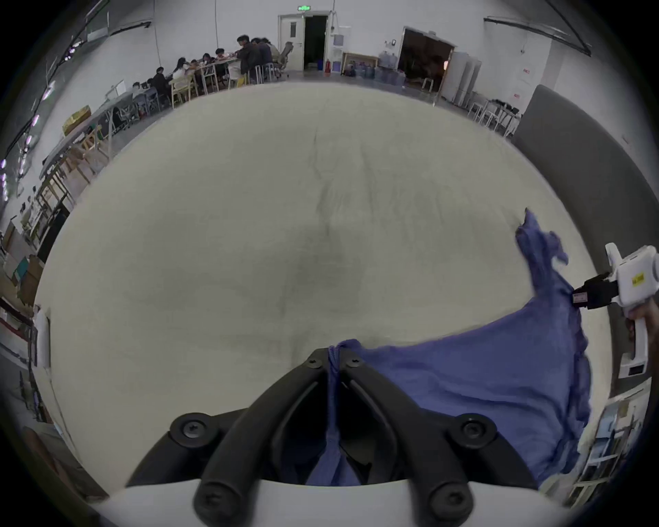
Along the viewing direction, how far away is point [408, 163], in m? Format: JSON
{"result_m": 0.335}
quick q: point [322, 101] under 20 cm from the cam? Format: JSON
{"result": false}
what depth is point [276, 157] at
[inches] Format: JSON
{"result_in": 12.6}
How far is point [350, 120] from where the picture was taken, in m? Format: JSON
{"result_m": 0.401}
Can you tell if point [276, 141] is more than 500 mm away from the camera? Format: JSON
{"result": false}
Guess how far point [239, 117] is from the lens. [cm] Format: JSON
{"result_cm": 40.3}
